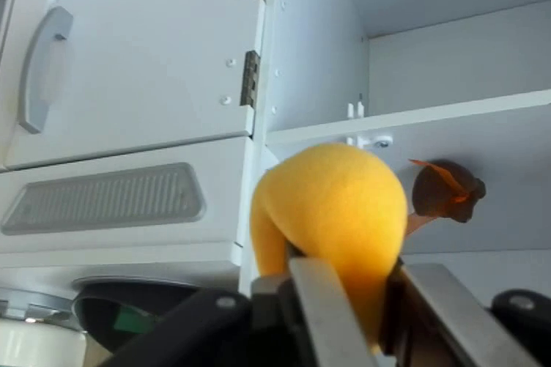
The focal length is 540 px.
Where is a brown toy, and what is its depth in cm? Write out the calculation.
Position in the image: (447, 186)
Edges: (448, 160), (448, 217)
Apparent size = 217 − 160 = 57 px
Real size ≈ 3.9 cm
Distance = focal length × real size / apparent size = 540 × 3.9 / 57 = 36.9 cm
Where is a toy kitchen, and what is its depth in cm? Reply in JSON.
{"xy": [108, 83], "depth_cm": 45.1}
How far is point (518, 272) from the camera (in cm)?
51.0
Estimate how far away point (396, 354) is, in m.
0.142
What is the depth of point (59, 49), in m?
0.507
